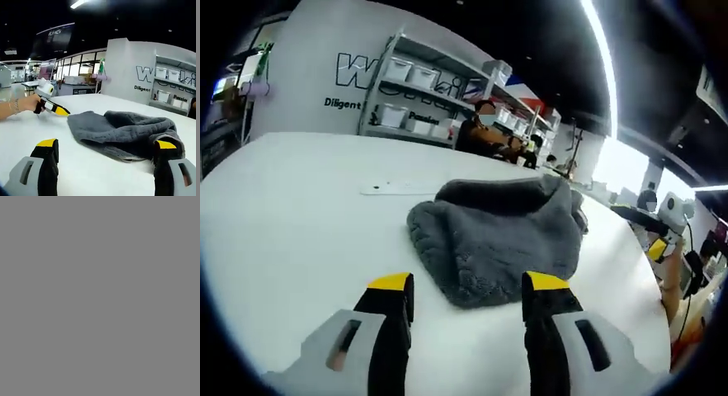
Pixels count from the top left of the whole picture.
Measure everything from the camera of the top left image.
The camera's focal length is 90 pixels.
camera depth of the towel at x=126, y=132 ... 21.4 cm.
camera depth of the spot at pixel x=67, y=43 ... 65.7 cm.
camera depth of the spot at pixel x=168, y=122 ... 17.9 cm.
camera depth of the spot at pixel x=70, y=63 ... 520.1 cm.
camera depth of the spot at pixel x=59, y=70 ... 573.8 cm.
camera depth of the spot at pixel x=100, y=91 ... 311.0 cm.
